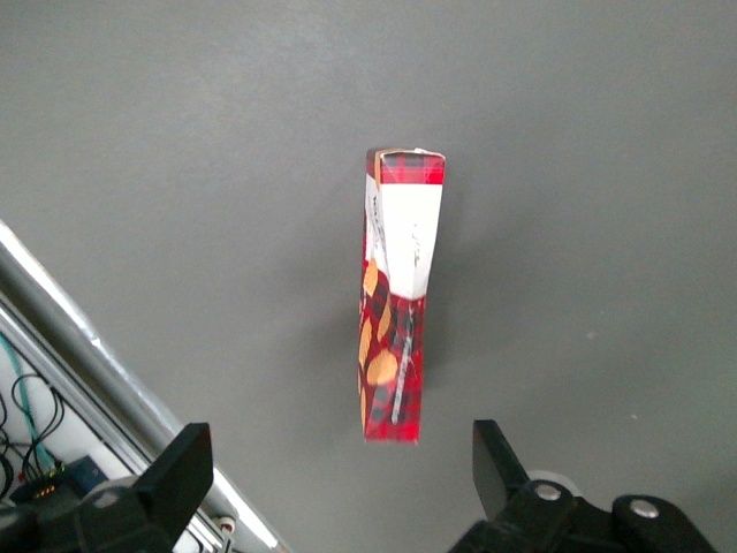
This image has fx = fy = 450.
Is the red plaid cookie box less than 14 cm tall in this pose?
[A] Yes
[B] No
[A]
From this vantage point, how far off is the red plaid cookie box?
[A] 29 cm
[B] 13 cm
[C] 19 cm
[A]
